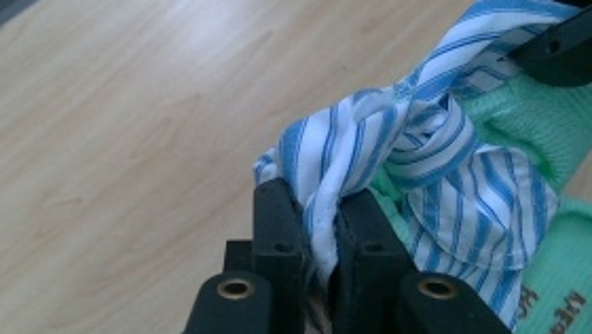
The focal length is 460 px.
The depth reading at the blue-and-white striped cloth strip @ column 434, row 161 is 10.3cm.
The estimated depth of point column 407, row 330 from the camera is 6.7cm.
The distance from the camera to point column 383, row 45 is 30.8cm.
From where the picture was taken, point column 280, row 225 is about 8.4cm away.
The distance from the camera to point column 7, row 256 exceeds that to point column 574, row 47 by 13.6cm.
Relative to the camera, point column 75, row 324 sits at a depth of 21.9cm.
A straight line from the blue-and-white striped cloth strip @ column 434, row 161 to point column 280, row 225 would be 4.0cm long.
